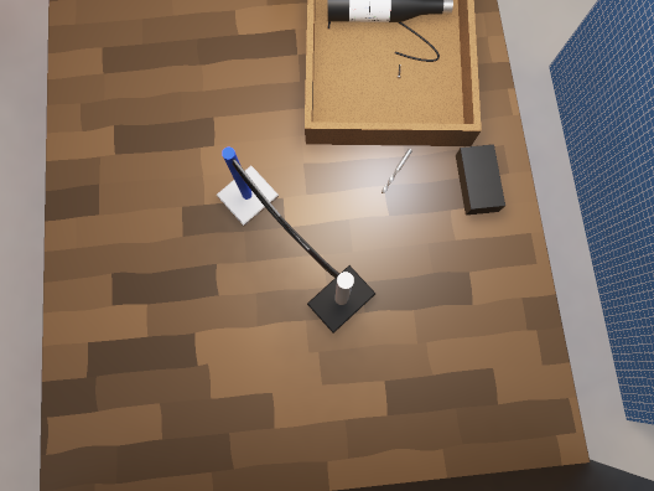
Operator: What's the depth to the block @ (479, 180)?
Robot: Roughly 103.2 cm
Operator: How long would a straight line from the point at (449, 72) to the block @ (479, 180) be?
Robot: Roughly 23.0 cm
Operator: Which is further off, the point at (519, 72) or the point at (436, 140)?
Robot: The point at (519, 72)
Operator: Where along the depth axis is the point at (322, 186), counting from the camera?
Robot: Roughly 107.3 cm
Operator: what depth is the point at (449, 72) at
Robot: Roughly 111.4 cm
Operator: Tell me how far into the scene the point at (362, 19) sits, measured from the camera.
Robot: Roughly 109.7 cm
